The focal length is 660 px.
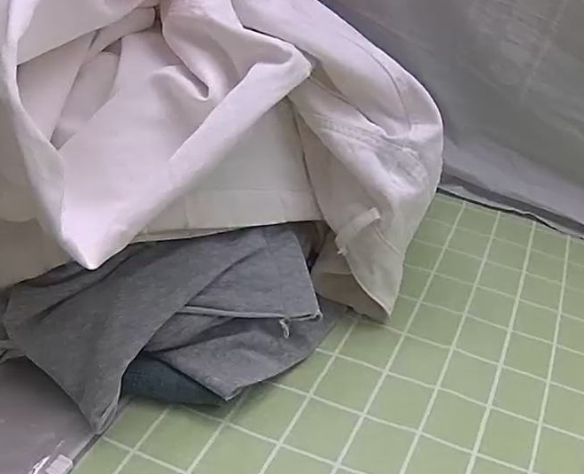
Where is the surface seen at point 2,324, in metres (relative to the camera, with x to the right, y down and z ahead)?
(-0.193, 0.054, 0.409)

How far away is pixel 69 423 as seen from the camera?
0.38m

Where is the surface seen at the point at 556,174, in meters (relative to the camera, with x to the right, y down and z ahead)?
(0.272, -0.073, 0.646)

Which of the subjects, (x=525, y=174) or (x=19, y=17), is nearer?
(x=19, y=17)

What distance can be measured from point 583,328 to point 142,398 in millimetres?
349

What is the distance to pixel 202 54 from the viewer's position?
0.41m

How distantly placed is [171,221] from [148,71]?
4.00 inches

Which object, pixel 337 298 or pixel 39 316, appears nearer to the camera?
pixel 39 316

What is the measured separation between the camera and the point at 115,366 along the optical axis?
1.225 ft

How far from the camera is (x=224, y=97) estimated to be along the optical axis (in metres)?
0.39

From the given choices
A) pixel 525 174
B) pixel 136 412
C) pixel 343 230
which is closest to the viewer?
pixel 136 412

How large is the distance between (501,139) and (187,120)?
14.99 inches

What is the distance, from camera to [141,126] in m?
0.40

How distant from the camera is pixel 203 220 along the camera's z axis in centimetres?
42.3

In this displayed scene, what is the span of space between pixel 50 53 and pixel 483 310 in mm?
370

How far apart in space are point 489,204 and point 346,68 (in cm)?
28.9

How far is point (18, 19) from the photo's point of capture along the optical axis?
0.31m

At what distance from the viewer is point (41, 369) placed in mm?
414

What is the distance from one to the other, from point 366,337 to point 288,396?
85mm

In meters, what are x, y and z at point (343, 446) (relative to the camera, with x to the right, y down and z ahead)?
(0.032, 0.123, 0.379)

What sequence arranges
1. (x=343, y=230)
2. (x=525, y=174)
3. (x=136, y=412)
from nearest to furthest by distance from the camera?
(x=136, y=412), (x=343, y=230), (x=525, y=174)

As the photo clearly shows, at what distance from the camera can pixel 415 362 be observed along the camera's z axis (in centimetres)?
44.9

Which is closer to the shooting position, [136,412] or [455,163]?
[136,412]
